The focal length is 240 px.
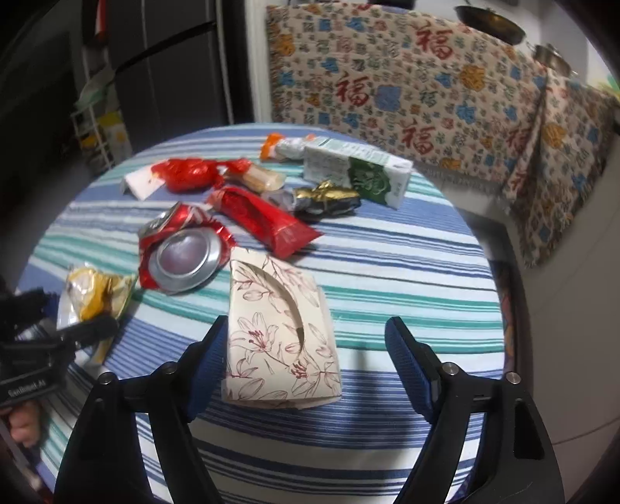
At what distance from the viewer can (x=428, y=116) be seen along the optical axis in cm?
60.0

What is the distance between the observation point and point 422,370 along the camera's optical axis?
71 mm

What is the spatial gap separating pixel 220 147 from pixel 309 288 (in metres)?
0.332

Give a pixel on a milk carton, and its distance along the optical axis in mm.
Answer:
(357, 171), 236 mm

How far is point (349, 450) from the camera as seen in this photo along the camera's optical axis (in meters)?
0.100

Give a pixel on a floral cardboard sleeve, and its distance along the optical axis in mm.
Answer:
(275, 333), 119 mm

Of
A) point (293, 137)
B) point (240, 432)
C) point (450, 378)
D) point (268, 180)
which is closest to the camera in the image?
point (450, 378)

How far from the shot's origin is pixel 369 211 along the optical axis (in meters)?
0.239

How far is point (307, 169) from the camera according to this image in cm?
26.4

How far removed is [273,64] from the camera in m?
0.630

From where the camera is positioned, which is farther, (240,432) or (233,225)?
(233,225)

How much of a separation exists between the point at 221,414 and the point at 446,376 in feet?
0.401

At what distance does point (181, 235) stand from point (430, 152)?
32.01 inches

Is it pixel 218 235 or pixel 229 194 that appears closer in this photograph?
pixel 218 235

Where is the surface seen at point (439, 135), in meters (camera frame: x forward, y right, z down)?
(0.632, 0.438, -0.403)

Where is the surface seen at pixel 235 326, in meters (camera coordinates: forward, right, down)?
(0.111, -0.035, 0.034)

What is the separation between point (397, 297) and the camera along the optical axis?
0.559 feet

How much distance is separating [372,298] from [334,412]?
0.087 meters

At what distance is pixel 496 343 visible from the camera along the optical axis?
137 millimetres
